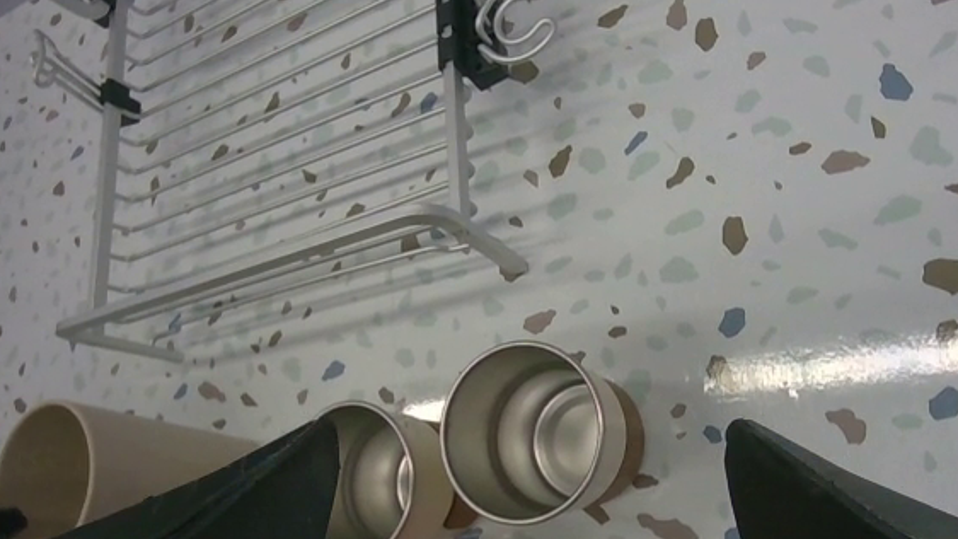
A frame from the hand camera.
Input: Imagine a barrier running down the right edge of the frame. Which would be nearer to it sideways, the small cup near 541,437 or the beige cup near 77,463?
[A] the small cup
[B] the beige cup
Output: A
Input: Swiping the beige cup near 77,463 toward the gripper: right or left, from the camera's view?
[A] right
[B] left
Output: A
